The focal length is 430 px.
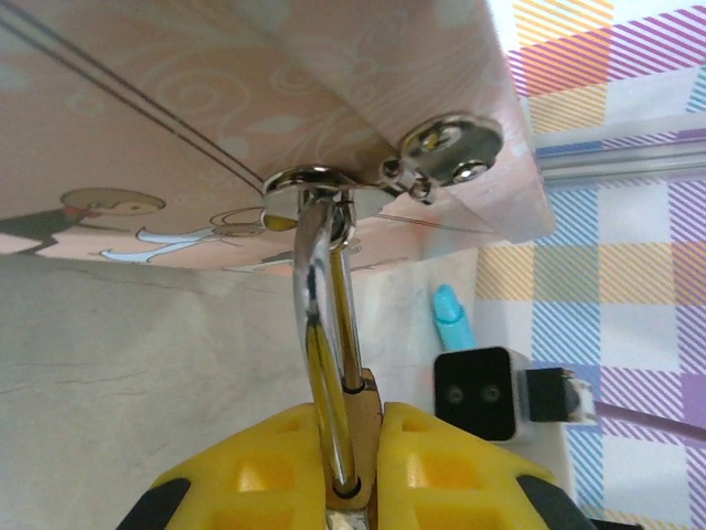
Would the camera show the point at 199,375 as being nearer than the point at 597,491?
Yes

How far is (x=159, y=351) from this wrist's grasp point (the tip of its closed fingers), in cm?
9.0

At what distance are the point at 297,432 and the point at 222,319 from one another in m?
0.111

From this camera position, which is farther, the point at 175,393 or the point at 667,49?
the point at 667,49

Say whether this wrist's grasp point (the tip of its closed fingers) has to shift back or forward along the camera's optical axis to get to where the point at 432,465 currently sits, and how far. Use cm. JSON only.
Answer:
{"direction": "back", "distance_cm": 2.3}

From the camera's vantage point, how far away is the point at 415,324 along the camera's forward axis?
39.5 cm

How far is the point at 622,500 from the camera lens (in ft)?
1.756

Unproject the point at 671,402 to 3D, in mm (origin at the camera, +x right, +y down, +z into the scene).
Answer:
(410, 172, 541)

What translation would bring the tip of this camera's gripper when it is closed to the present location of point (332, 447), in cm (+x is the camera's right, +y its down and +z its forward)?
(-0.3, -0.6, -2.3)

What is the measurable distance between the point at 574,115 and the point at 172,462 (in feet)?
2.011

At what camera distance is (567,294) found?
63.2 cm

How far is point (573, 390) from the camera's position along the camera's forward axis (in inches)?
7.44

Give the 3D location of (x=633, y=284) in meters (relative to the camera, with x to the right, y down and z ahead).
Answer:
(0.400, 0.025, 0.598)

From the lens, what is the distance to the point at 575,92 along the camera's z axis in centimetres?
52.7

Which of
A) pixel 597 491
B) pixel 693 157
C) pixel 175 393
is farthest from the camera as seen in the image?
pixel 693 157

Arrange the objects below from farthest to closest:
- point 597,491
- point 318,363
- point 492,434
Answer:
point 597,491, point 492,434, point 318,363

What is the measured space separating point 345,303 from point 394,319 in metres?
0.272

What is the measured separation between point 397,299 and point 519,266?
1.279 feet

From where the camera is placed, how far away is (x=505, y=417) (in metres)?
0.188

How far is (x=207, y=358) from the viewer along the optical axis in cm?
17.2

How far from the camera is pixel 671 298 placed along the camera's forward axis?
572 millimetres

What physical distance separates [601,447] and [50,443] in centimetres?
63.4

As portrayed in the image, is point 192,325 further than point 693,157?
No

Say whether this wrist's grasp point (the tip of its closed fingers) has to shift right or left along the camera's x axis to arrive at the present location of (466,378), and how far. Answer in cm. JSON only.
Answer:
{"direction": "right", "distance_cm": 5.6}

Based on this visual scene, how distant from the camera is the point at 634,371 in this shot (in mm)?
568

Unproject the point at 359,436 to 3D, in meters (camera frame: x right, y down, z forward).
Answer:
(0.002, 0.032, 0.081)

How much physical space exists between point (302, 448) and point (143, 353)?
0.098 metres
